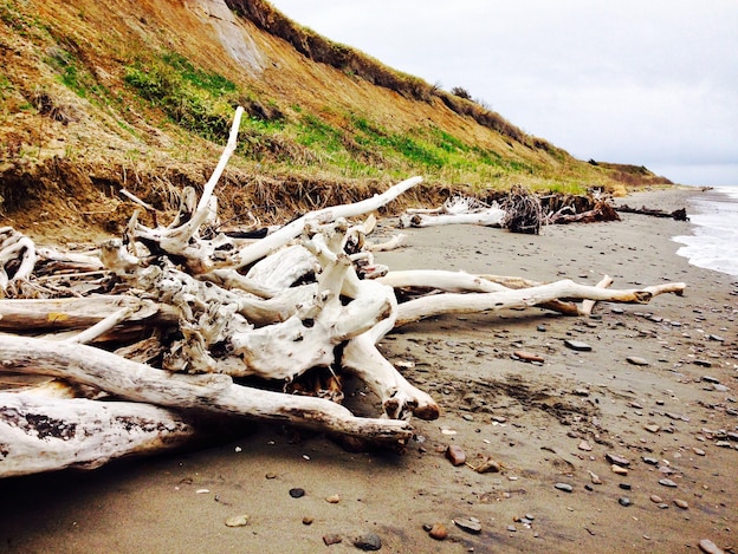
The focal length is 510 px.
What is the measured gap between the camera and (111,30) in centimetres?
1386

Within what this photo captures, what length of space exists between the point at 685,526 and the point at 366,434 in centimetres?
140

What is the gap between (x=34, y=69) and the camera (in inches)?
347

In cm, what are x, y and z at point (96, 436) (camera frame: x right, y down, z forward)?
(-103, 61, 195)

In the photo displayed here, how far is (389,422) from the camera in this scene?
236 centimetres

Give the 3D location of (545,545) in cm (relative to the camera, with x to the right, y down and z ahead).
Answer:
(68, 103, 197)

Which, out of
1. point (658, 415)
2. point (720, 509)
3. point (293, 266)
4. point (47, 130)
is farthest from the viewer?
point (47, 130)

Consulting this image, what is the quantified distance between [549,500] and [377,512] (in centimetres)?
78

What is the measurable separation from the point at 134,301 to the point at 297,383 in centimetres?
110

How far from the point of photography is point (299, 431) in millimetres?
2583

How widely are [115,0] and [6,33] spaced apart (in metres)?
7.68

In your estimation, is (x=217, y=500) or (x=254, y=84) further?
(x=254, y=84)

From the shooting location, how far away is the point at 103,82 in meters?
10.9

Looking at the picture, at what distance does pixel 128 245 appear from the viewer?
2.85m

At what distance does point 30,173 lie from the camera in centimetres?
624

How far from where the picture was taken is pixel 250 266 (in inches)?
175

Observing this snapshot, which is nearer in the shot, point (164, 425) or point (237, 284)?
point (164, 425)

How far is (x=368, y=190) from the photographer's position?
11420mm

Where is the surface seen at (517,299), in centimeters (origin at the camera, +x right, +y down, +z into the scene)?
(142, 21, 493)

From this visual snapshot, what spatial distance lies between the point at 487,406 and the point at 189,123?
35.1ft

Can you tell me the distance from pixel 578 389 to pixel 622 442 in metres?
0.65

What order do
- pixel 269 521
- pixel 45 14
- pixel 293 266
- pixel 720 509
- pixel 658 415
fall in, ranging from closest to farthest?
pixel 269 521, pixel 720 509, pixel 658 415, pixel 293 266, pixel 45 14

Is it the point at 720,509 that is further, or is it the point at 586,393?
the point at 586,393
